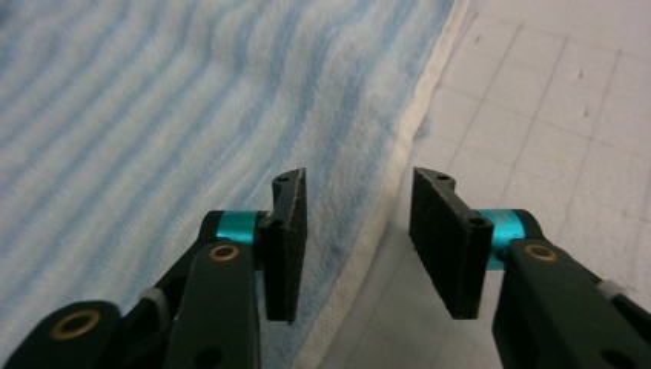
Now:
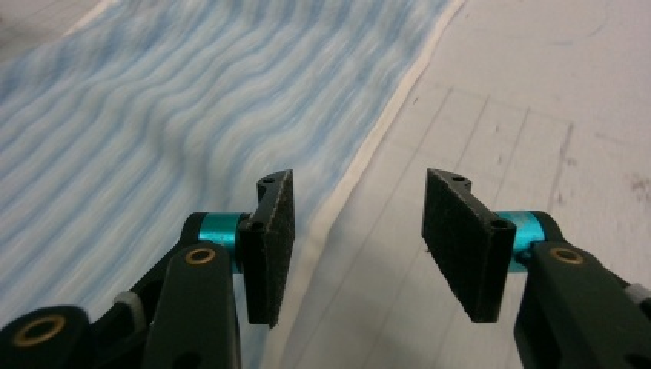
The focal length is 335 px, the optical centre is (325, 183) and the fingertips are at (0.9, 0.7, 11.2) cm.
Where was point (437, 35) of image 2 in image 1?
out of view
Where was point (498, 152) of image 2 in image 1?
[583, 104]
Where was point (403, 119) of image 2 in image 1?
[462, 61]
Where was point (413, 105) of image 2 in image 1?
[475, 45]
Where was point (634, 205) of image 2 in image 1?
out of view
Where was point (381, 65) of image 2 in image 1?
out of view
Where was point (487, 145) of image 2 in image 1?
[569, 94]
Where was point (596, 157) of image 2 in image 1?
out of view
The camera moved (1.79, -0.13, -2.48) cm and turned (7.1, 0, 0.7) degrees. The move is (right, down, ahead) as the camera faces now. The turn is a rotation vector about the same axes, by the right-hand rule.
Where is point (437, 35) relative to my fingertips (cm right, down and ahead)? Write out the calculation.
Match in image 1: out of view, so can't triangulate
Depth ≈ 20.5 cm
Right of the camera ≈ 7.0 cm
Down from the camera ≈ -9.1 cm
From the fingertips = (right, down, depth) - fingertips = (7.0, -9.1, 20.5) - (0.9, 0.7, 11.2) = (6.1, -9.8, 9.3) cm
Between the fingers? no
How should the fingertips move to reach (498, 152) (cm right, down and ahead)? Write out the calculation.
Match in image 1: (583, 104)
Lens distortion: small
Corrected for the turn = (583, 104) rotated by (-7.1, 0, -0.7) degrees = (577, 144)
Shift in x = 577 - 498 = 79 px
Pixels from centre = 577 - 325 = 252 px
Depth = (focal length × move right - pixels from centre × move ahead) / shift = (335 × 1.79 - 252 × (-2.48)) / 79 = (599.65 - (-624.96)) / 79 = 1224.61 / 79 = 15.5 cm
Right of the camera = (x - centre x) × depth / focal length = (498 - 325) × 15.5 / 335 = 8.0 cm
Down from the camera = (y - centre y) × depth / focal length = (152 - 183) × 15.5 / 335 = -1.4 cm
From the fingertips = (right, down, depth) - fingertips = (8.0, -1.4, 15.5) - (0.9, 0.7, 11.2) = (7.1, -2.1, 4.3) cm
Between the fingers? no
